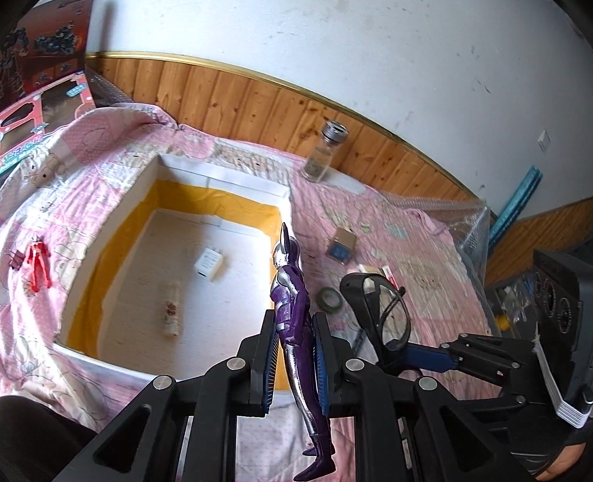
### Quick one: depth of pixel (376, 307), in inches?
Its depth is about 6.5 in.

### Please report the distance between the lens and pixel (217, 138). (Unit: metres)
It's about 0.661 m away.

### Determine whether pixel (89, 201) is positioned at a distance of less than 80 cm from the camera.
yes

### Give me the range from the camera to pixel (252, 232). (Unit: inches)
Maybe 17.3 in.

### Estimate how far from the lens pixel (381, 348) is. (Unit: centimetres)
15.3 cm from the camera.

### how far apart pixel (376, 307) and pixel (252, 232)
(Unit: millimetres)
My estimate is 313 mm.

